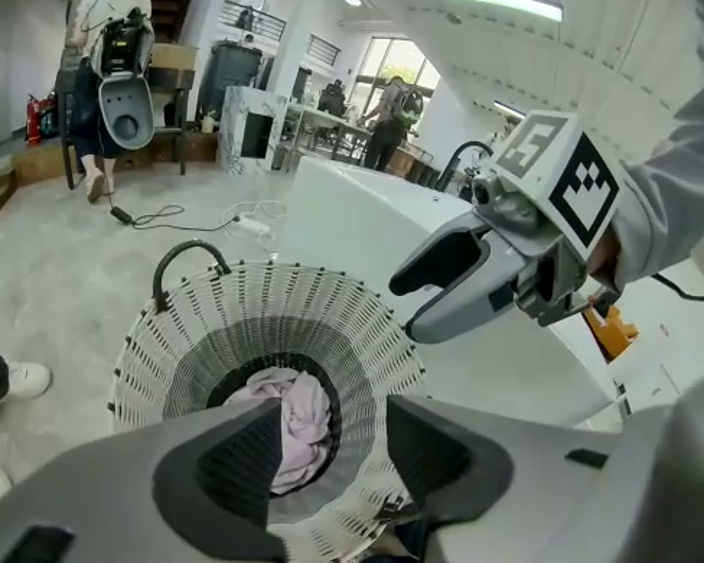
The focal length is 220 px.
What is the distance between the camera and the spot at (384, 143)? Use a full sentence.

The spot at (384, 143) appears at a camera distance of 291.7cm.

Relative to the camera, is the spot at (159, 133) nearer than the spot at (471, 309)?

No

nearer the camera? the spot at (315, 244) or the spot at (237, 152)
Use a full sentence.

Out of the spot at (315, 244) and the spot at (237, 152), closest to the camera is the spot at (315, 244).

